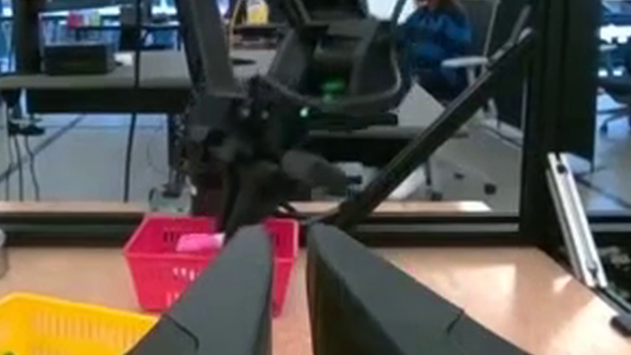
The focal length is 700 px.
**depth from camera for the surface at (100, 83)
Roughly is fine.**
1.13 m from the camera.

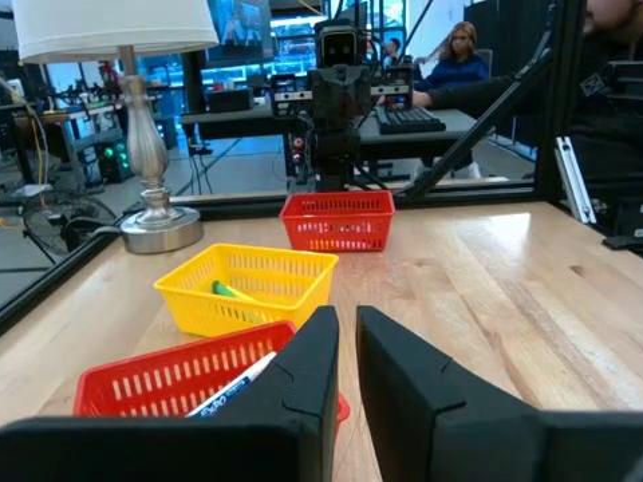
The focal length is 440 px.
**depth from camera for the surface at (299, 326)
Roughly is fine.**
0.39 m from the camera.

